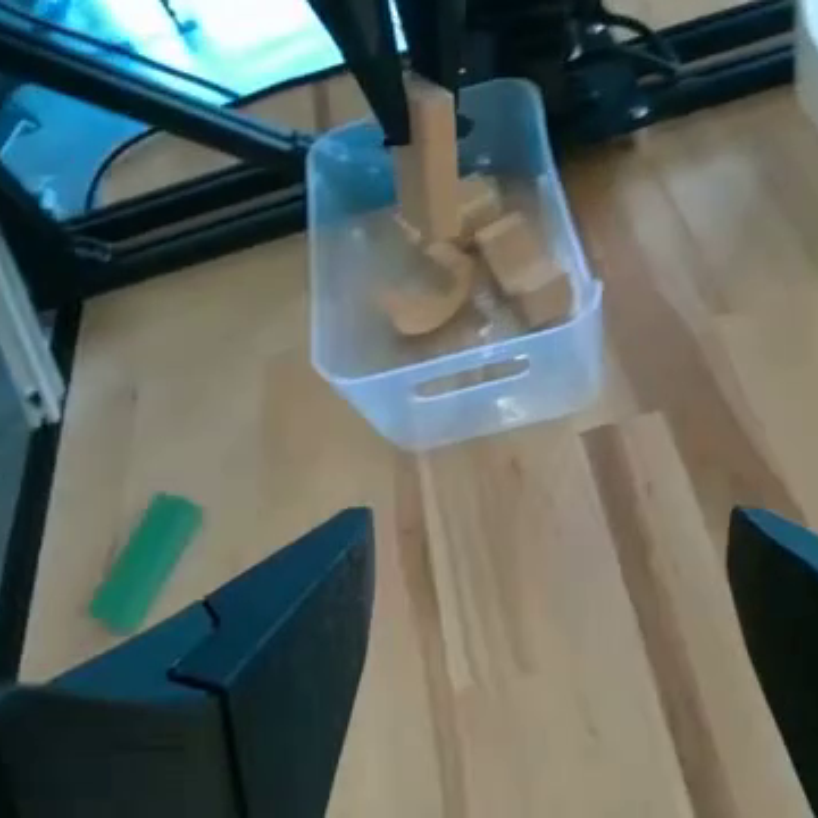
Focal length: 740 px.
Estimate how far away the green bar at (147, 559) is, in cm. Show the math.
True span ≈ 7.4 cm
Edge pixels: (107, 627), (184, 499)
Apparent span = √((184 − 107)² + (627 − 499)²) = 149 px
Distance = focal length × true span / apparent span = 740 × 7.4 / 149 = 36.8 cm
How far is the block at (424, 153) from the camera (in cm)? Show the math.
True span ≈ 6.4 cm
Edge pixels: (421, 80), (428, 239)
Apparent span = √((428 − 421)² + (239 − 80)²) = 159 px
Distance = focal length × true span / apparent span = 740 × 6.4 / 159 = 29.8 cm
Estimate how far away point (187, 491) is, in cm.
42.2
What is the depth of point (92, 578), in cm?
40.4
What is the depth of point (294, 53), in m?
0.649
